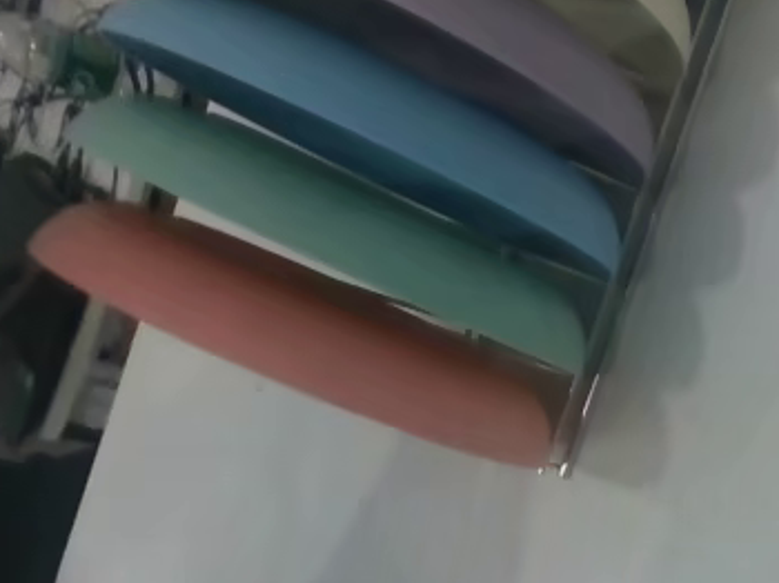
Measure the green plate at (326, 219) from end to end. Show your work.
Real span ≈ 17.8 cm
Edges: (94, 106), (584, 346)
Span in the image = √((584 - 94)² + (346 - 106)²) = 546 px
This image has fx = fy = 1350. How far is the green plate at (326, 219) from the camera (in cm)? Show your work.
Distance from the camera = focal length · real span / span in the image = 1350 · 17.8 / 546 = 44.0 cm
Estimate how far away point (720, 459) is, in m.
0.47
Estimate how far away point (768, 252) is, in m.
0.47
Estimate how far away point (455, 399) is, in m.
0.45
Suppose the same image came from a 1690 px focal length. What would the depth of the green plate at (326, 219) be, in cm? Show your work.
Distance from the camera = focal length · real span / span in the image = 1690 · 17.8 / 546 = 55.1 cm
